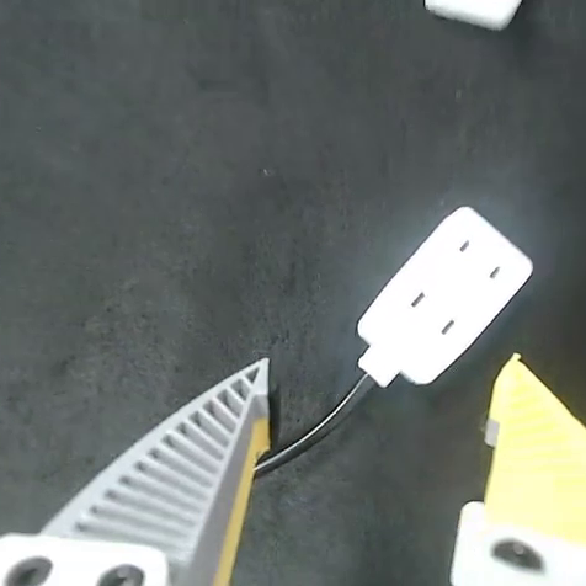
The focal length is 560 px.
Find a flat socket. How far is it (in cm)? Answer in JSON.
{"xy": [446, 297], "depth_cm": 16.6}
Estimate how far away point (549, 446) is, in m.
0.10
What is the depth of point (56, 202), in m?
0.19
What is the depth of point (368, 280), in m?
0.19
